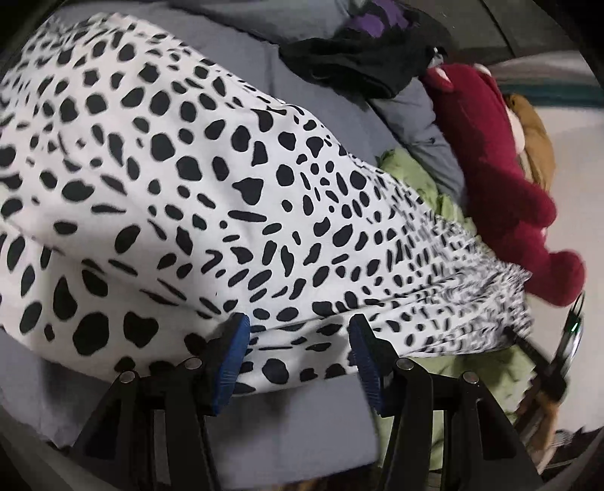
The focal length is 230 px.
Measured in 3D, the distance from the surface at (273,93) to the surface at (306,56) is 8.8 cm.
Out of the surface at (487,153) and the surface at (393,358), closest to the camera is the surface at (393,358).
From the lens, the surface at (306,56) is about 20.8 cm away.
